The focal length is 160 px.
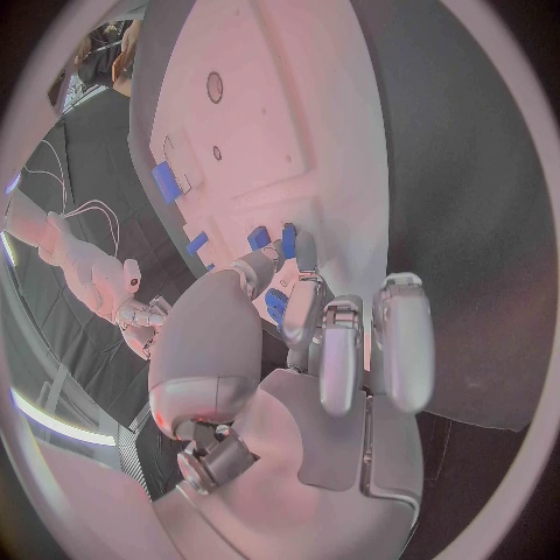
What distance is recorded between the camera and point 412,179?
6.4cm

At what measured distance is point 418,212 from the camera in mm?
72

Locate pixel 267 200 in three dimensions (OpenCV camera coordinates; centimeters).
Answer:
(-1.4, -5.9, 13.6)

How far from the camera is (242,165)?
12.4 centimetres

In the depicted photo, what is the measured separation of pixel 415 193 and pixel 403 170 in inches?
0.51

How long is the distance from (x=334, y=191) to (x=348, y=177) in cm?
1.3

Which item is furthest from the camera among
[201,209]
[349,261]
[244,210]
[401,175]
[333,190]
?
[201,209]

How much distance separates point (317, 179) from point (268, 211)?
57 mm

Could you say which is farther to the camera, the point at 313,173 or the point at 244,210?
the point at 244,210

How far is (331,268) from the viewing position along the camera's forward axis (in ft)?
0.46

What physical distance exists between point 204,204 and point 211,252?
8.1 centimetres

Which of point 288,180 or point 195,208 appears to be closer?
point 288,180

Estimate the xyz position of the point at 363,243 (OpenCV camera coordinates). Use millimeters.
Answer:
(59, -22, 107)

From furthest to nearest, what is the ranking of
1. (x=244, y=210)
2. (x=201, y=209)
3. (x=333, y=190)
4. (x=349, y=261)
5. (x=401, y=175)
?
(x=201, y=209), (x=244, y=210), (x=349, y=261), (x=333, y=190), (x=401, y=175)

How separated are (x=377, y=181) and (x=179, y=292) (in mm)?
1342

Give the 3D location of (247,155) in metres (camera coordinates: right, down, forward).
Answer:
(-0.029, -0.083, 0.114)

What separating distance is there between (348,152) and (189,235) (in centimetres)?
35.0

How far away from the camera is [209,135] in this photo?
0.12 metres

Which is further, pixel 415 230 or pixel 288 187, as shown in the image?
pixel 288 187

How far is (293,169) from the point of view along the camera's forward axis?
101 mm

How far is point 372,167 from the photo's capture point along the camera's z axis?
7.4cm

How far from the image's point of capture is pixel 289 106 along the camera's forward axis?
0.248 ft

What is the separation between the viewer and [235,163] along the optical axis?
128 mm
